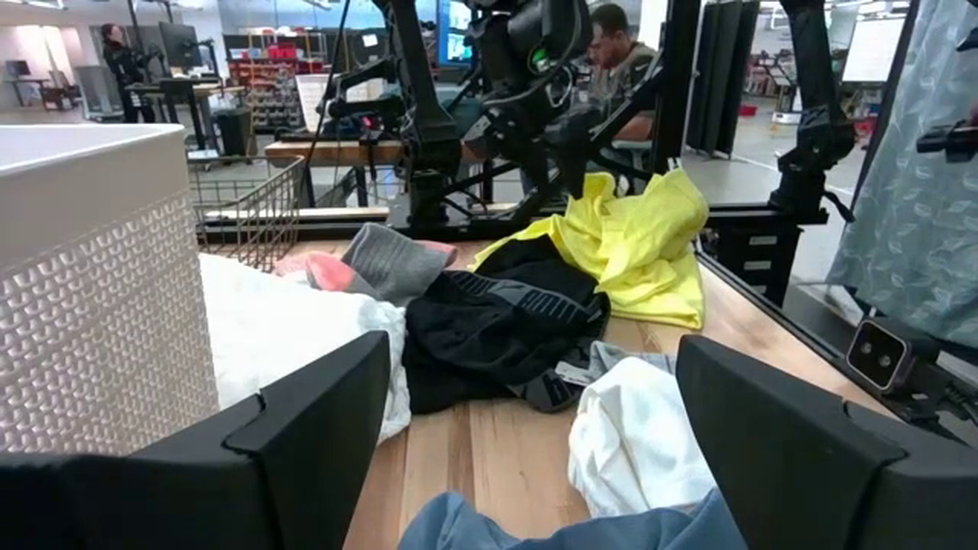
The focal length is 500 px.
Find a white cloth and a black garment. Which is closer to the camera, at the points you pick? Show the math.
White cloth: pixel (280, 321), depth: about 36.2 cm
Black garment: pixel (511, 318), depth: about 43.1 cm
Compare the depths: 36.2 < 43.1
Closer to the camera: white cloth
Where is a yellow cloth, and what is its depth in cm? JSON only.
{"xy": [622, 237], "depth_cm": 57.5}
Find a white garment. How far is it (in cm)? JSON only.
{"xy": [636, 468], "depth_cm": 26.8}
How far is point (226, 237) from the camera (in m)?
0.80
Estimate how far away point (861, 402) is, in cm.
42.3
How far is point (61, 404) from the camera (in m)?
0.15
